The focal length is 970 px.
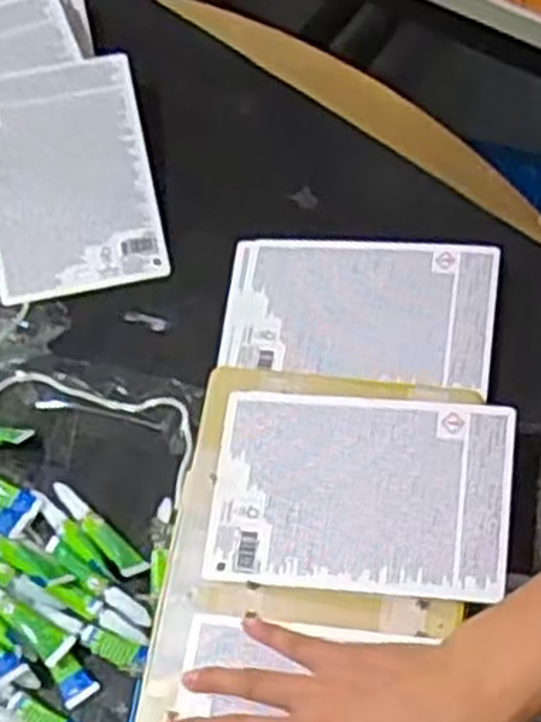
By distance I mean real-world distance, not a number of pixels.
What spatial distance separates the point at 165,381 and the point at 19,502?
0.395ft

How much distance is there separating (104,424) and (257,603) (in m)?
0.176

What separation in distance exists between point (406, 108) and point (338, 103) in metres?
0.051

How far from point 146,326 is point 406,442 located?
0.692 feet

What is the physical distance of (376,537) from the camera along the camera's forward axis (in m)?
0.533

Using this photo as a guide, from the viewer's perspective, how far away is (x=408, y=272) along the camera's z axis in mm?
648

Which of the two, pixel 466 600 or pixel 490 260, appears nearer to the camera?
pixel 466 600

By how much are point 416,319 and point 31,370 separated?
0.256m

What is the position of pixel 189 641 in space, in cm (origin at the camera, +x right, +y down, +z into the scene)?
(-4.5, 15.4, 52.4)

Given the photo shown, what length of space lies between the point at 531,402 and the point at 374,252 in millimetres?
148

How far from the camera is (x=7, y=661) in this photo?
551 mm

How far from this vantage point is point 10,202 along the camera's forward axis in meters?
0.705

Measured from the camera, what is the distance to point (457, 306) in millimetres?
632

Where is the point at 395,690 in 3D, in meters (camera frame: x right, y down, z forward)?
(0.058, 0.153, 0.434)

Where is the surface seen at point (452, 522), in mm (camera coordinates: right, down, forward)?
(102, 90, 529)

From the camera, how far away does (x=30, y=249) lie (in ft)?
2.290

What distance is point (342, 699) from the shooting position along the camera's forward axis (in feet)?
1.465

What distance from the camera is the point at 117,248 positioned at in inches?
27.33

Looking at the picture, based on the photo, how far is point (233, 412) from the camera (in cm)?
58.2
